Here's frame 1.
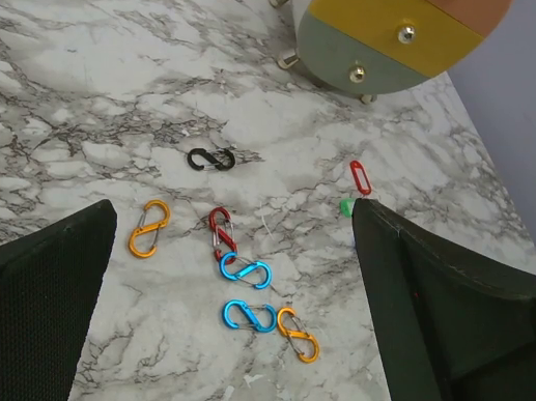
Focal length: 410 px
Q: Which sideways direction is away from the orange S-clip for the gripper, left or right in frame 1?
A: Right.
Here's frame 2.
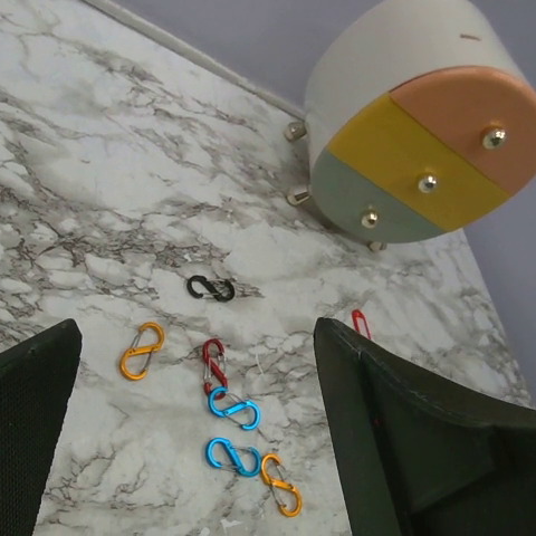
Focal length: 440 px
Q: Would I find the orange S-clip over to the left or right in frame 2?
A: Left.
